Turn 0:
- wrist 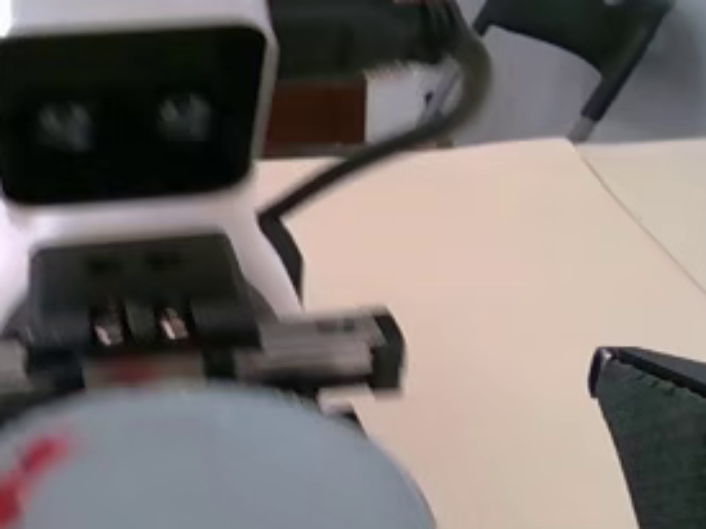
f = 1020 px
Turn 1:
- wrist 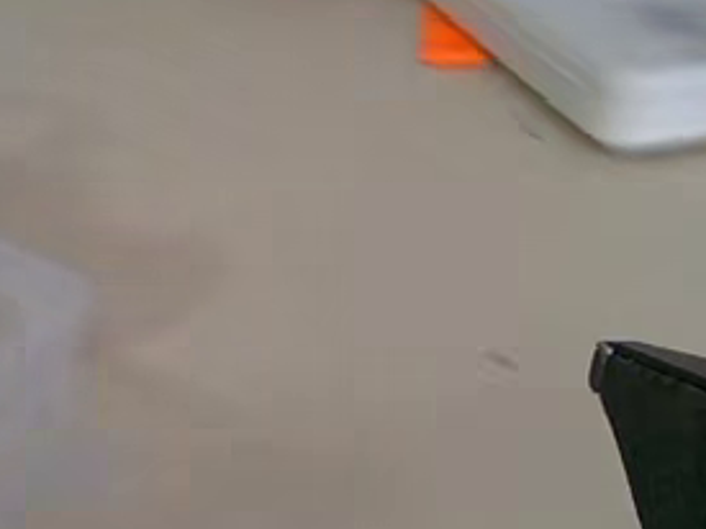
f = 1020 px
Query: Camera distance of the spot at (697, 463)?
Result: roughly 9.0 centimeters
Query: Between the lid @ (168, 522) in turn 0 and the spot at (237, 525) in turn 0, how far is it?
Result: roughly 0.6 centimeters
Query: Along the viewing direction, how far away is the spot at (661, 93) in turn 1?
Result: roughly 38.2 centimeters
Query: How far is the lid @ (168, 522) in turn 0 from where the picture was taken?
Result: roughly 8.7 centimeters
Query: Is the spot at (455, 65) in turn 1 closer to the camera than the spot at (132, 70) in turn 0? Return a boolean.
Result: false
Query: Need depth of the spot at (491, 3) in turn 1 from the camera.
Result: roughly 45.0 centimeters
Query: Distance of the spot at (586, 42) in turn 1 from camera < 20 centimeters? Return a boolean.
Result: false
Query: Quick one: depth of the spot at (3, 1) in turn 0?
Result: roughly 13.1 centimeters
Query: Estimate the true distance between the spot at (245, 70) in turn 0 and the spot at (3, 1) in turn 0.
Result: roughly 3.5 centimeters
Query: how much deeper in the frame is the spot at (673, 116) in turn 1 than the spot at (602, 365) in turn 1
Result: roughly 27.9 centimeters
